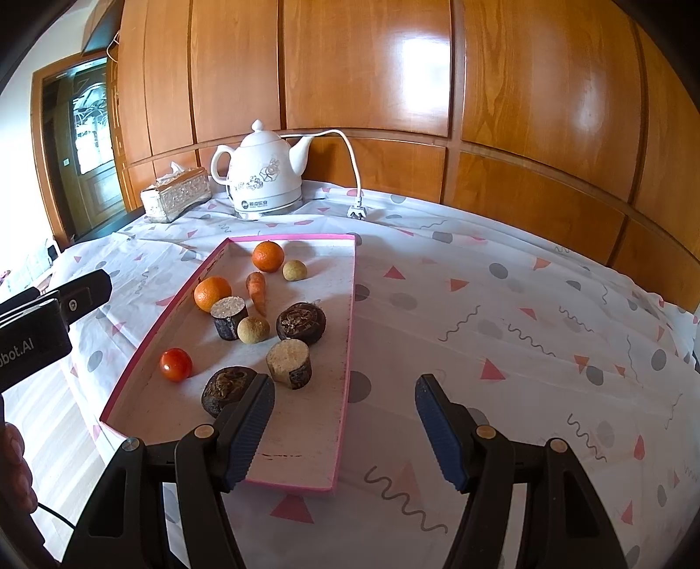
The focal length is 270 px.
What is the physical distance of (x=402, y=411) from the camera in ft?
0.623

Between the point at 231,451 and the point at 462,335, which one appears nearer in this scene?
the point at 231,451

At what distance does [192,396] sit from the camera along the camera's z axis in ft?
0.623

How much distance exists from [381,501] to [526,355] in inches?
8.10

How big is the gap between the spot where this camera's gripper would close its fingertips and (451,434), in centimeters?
6.6

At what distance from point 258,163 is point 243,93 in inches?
12.15

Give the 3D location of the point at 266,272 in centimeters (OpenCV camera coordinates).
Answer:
(-9.6, -4.1, 32.4)

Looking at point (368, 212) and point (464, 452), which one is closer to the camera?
point (464, 452)

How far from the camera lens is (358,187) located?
418mm

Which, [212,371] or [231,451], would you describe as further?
[212,371]

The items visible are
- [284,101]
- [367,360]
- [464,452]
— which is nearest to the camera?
[464,452]

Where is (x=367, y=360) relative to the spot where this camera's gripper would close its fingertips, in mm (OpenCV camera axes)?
(19, 11, 98)

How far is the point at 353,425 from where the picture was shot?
0.181m

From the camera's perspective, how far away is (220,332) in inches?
9.24

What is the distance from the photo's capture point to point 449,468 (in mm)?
68

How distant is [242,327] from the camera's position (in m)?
0.226

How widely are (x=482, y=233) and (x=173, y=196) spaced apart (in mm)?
688

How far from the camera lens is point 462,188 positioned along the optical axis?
0.439m

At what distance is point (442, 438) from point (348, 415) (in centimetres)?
11.8

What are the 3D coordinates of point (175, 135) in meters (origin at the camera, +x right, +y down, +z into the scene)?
(-0.600, -0.603, 0.678)

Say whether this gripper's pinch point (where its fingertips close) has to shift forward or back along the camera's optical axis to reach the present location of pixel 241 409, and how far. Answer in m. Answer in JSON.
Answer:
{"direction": "back", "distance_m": 0.046}

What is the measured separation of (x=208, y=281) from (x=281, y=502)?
217 mm

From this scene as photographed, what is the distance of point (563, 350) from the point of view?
0.232m

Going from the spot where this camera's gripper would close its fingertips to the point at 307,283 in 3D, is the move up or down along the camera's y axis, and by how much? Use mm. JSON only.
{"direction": "up", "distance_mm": 61}

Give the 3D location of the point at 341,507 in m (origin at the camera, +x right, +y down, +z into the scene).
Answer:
(-0.002, 0.126, 0.133)

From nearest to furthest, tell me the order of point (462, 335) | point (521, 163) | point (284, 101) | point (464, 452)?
point (464, 452) → point (462, 335) → point (521, 163) → point (284, 101)

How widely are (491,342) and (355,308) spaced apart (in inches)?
5.88
